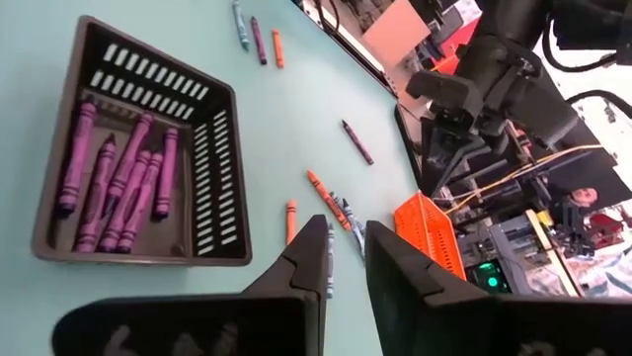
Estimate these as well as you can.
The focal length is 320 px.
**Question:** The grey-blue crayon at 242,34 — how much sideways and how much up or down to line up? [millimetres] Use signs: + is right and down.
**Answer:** (-117, -86)

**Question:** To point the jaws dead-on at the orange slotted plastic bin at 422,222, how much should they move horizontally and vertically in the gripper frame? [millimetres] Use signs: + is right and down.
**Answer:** (139, 175)

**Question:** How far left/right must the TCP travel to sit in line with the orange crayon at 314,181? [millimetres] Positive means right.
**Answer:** -21

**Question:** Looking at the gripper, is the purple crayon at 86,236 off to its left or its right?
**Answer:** left

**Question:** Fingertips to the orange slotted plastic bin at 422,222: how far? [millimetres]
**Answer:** 400

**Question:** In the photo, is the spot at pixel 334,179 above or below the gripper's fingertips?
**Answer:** above

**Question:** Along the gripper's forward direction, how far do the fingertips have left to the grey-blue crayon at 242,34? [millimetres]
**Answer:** 366

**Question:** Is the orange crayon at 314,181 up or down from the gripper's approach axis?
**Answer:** down

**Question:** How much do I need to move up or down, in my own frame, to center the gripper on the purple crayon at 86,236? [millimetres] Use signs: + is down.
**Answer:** 41

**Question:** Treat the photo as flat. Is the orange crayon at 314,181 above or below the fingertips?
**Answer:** above

